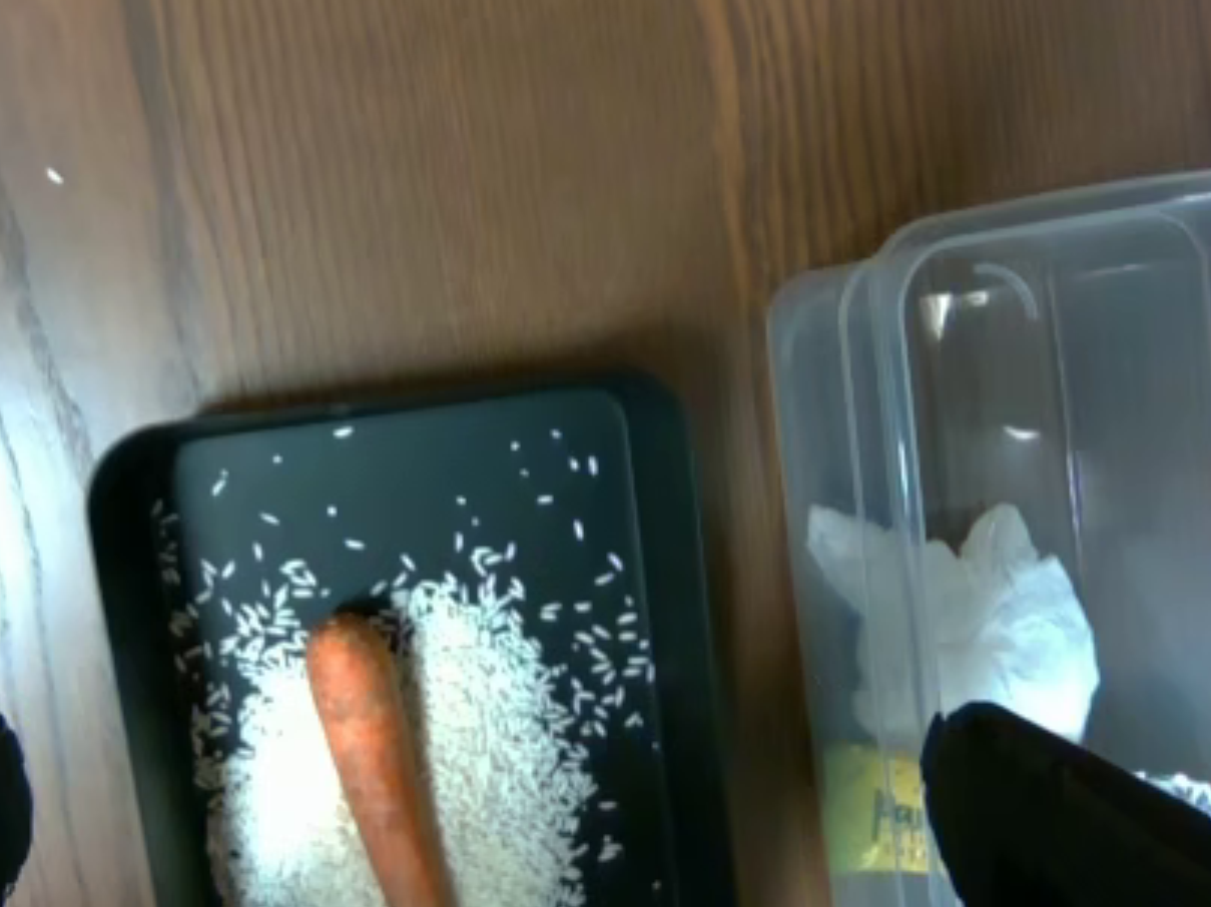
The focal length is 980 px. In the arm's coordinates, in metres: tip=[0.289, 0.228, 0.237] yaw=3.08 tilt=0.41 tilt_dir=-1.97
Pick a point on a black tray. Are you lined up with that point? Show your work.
Black tray: at (413, 458)
Going straight down, the gripper lands at: (364, 460)
Gap right in the picture ≈ 0.017 m
Gap up in the picture ≈ 0.001 m
Picture right, in the arm's axes = (cos(yaw), sin(yaw)) = (cos(3.08), sin(3.08)) = (-0.998, 0.062)
Picture up, in the arm's axes = (-sin(yaw), cos(yaw)) = (-0.062, -0.998)
Move = gap right × picture right + gap up × picture up = 0.017 × (-0.998, 0.062) + 0.001 × (-0.062, -0.998) = (-0.017, 0.000) m
Goal = tip + move = (0.289, 0.228) + (-0.017, 0.000) = (0.272, 0.228) m
Distance to move = √((-0.017)² + 0.000²) = 0.017 m
Lined up (within 0.02 m)? 0.017 < 0.02, so yes
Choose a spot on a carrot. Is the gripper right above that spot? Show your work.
Carrot: at (353, 674)
Going straight down, the gripper lands at: (364, 460)
Gap right in the picture ≈ -0.004 m
Gap up in the picture ≈ -0.067 m
Picture right, in the arm's axes = (cos(yaw), sin(yaw)) = (cos(3.08), sin(3.08)) = (-0.998, 0.062)
Picture up, in the arm's axes = (-sin(yaw), cos(yaw)) = (-0.062, -0.998)
Move = gap right × picture right + gap up × picture up = -0.004 × (-0.998, 0.062) + (-0.067) × (-0.062, -0.998) = (0.008, 0.067) m
Goal = tip + move = (0.289, 0.228) + (0.008, 0.067) = (0.297, 0.295) m
Distance to move = √(0.008² + 0.067²) = 0.067 m
Lined up (within 0.02 m)? 0.067 ≥ 0.02, so no
